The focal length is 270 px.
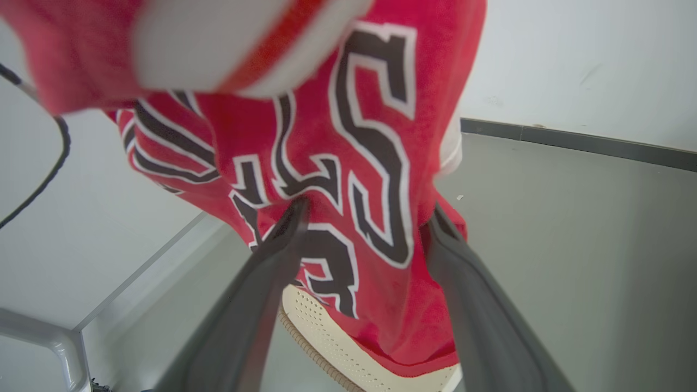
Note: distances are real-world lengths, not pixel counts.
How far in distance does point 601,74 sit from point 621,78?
0.030 meters

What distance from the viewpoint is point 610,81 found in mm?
455

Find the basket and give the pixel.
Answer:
[321, 340]

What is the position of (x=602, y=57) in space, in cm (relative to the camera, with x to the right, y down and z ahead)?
(43.7, -23.2, 44.4)

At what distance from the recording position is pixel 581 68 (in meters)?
0.468

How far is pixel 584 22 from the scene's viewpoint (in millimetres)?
427

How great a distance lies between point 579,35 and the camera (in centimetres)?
44.0

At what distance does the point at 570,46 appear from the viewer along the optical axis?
45.7cm

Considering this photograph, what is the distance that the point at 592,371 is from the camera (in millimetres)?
316

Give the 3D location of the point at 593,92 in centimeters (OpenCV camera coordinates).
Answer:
(44.8, -18.3, 47.6)

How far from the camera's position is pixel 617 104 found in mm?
466

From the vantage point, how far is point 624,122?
1.547 feet
